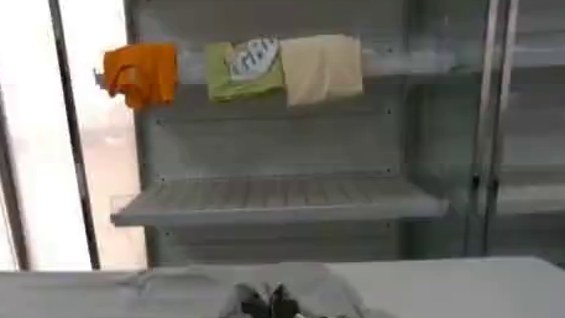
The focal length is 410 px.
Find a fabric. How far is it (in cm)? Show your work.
Position in the image: (244, 66)
Opposite edges: (207, 73), (281, 65)
Size in the image = √((281 − 207)² + (73 − 65)²) = 74 px
Real size ≈ 18.2 cm
Depth = focal length × real size ÷ size in the image = 410 × 18.2 ÷ 74 = 100.8 cm
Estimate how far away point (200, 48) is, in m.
1.374
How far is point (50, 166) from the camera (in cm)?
172.6
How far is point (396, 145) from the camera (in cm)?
139.4
